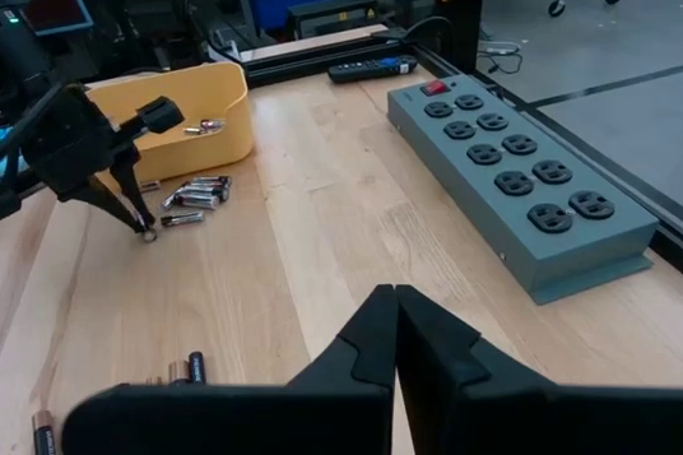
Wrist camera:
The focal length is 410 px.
Q: What is the forward (approach-axis) distance from the jaw tips to the grey power strip at x=567, y=231, in centimeters?
A: 19.6 cm
Q: Tell me the gap between the fingertips and the black-and-copper battery at x=41, y=418. I need it in centimeters.
A: 30.8 cm
Q: side-to-side offset of the grey power strip at x=567, y=231 from fingertips
I need it in centimeters.
A: 15.0 cm to the right
